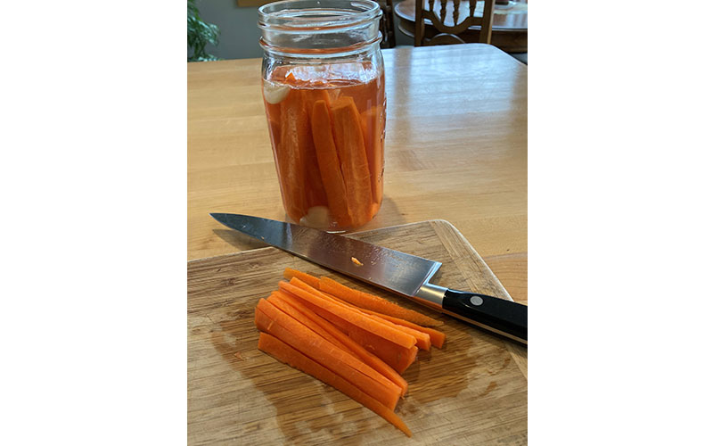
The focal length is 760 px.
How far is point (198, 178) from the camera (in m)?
0.722
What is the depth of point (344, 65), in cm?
57.4
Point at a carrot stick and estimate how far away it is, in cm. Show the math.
Position in the image: (327, 377)
Edges: (261, 338), (409, 431)
Span in pixels = √((409 − 261)² + (431 − 338)²) = 175 px
Physical span ≈ 11.5 cm
Depth = focal length × physical span ÷ span in pixels = 760 × 11.5 ÷ 175 = 49.9 cm
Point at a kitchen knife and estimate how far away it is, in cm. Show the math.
Position in the image: (387, 272)
Edges: (213, 213), (526, 326)
Span in pixels = √((526 − 213)² + (326 − 213)²) = 333 px
Physical span ≈ 25.2 cm
Depth = focal length × physical span ÷ span in pixels = 760 × 25.2 ÷ 333 = 57.5 cm
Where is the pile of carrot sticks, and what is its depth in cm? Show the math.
Position in the image: (346, 338)
Edges: (260, 301), (408, 365)
Span in pixels = √((408 − 260)² + (365 − 301)²) = 161 px
Physical span ≈ 10.9 cm
Depth = focal length × physical span ÷ span in pixels = 760 × 10.9 ÷ 161 = 51.5 cm
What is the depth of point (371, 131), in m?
0.589
